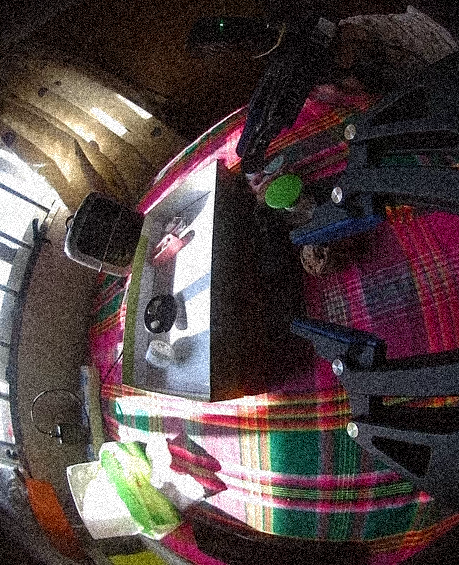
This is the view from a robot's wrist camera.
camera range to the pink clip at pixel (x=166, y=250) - 258 mm
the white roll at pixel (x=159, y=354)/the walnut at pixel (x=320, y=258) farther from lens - the white roll
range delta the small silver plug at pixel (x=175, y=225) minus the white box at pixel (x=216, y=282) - 116 mm
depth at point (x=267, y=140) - 163 mm
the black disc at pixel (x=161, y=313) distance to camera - 221 mm
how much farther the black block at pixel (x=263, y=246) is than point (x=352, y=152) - 92 mm
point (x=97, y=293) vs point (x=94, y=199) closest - point (x=94, y=199)
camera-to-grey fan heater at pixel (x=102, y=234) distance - 281 mm
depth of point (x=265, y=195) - 164 mm
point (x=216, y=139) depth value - 326 mm
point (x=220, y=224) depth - 186 mm
